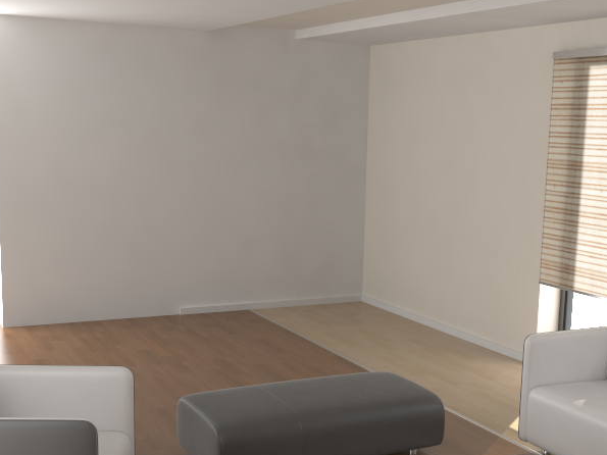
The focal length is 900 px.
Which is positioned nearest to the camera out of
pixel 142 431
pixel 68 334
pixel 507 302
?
pixel 142 431

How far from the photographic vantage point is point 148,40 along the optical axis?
26.0 feet

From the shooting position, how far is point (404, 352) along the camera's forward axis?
23.1 ft

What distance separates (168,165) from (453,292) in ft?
8.96

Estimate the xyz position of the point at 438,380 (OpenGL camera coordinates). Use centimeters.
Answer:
(95, -107, -626)

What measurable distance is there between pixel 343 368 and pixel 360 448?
6.53 ft

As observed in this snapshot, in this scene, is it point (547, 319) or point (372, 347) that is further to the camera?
point (372, 347)

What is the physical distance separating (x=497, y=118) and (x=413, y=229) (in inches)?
60.1

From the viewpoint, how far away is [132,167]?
798 centimetres

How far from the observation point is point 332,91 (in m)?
8.72

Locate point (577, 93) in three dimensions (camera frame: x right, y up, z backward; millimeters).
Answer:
(1901, 931, -6208)

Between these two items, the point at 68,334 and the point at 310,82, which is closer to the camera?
the point at 68,334

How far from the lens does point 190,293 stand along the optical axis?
8.33m

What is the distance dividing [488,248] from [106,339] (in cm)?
314

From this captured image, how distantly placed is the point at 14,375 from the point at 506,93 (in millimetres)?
4405

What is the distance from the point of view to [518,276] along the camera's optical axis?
22.5ft

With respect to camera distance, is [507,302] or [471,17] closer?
[471,17]

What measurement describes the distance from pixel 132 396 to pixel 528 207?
12.3 feet

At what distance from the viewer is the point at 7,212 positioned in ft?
24.9

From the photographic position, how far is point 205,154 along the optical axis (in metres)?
8.25

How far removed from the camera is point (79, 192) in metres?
7.82

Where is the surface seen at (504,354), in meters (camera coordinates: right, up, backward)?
(1.58, -1.00, -7.00)

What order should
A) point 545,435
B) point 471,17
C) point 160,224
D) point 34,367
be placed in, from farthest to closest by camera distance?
point 160,224
point 471,17
point 545,435
point 34,367
